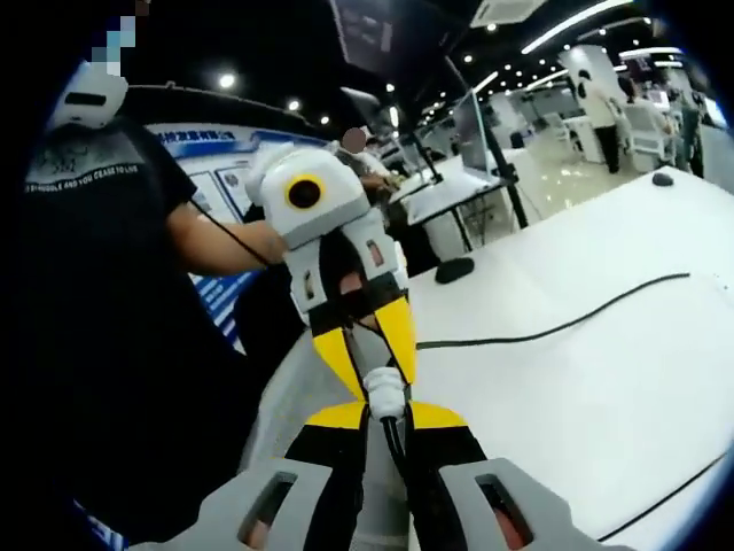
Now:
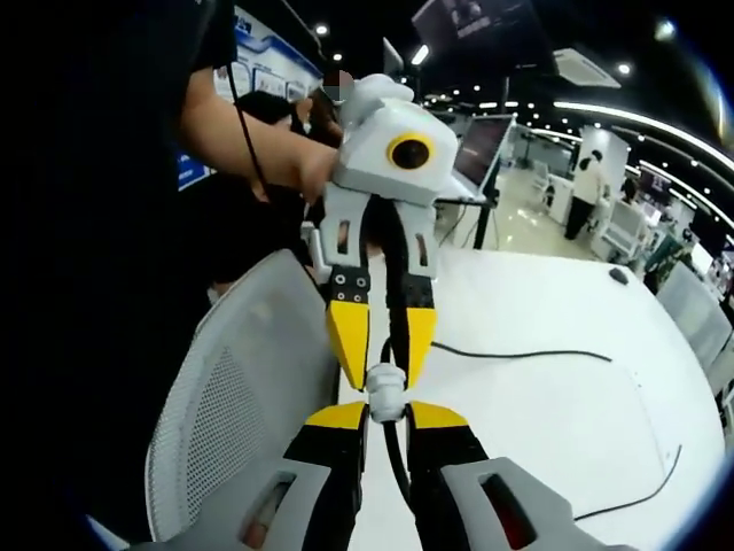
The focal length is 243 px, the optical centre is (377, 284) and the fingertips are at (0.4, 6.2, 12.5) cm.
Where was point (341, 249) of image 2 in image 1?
[310, 295]
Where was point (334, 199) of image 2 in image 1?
[293, 261]
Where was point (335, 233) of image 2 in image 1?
[302, 286]
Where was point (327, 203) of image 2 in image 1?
[290, 267]
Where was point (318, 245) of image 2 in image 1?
[295, 302]
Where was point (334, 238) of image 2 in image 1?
[302, 290]
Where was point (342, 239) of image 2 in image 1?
[309, 286]
